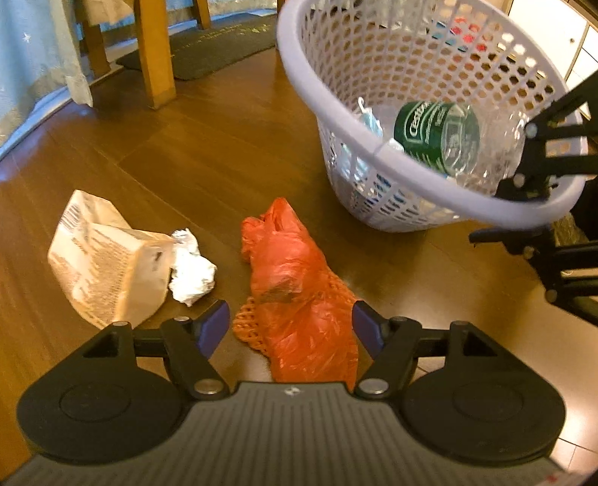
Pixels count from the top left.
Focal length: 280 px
> Which is nearer to us in this shot, the spot at (282, 141) or the spot at (199, 96)?
spot at (282, 141)
> quick q: the spot at (299, 299) farther from cam than the spot at (150, 28)? (Y/N)
N.
> Camera distance of the spot at (433, 320) (cm)? Round it. Number only.
26
